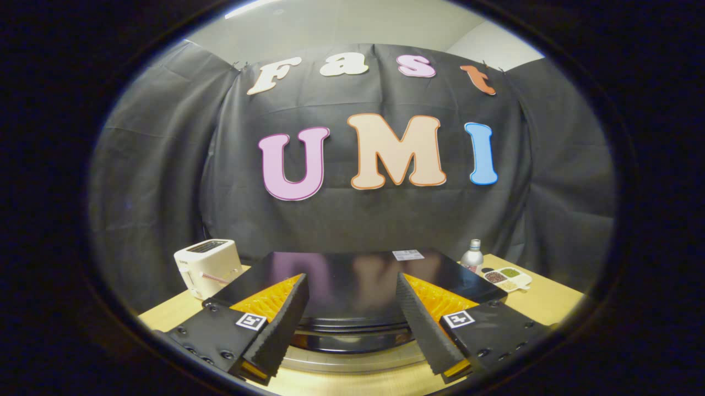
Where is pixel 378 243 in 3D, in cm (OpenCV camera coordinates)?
(8.1, 15.6, 62.9)

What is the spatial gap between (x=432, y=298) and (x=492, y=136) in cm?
87.3

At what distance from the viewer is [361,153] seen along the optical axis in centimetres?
60.4

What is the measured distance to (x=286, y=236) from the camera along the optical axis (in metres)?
0.642

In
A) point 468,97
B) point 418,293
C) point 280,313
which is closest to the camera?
point 280,313

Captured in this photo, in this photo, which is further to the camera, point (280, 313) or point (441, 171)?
point (441, 171)

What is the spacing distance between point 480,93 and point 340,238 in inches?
41.70

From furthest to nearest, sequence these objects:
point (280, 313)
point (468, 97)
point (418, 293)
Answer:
point (468, 97), point (418, 293), point (280, 313)

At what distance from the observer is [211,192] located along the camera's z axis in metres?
0.651

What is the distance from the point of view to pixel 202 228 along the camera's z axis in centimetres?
65.6

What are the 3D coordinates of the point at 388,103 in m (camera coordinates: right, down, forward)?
(0.127, -0.465, 0.598)

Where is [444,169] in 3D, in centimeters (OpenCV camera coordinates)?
(33.3, -15.6, 60.8)

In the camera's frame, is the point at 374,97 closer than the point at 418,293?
No

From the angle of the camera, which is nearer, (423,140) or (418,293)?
(418,293)

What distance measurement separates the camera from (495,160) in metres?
0.598

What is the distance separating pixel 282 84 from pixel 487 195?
1085 millimetres

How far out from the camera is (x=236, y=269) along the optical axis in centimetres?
43.8

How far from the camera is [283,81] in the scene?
0.611 meters

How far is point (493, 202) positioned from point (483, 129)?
0.378 metres

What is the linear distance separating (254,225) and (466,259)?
0.749 metres

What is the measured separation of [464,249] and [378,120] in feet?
2.233

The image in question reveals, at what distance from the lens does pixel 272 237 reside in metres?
0.647

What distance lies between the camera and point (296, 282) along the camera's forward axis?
124 mm
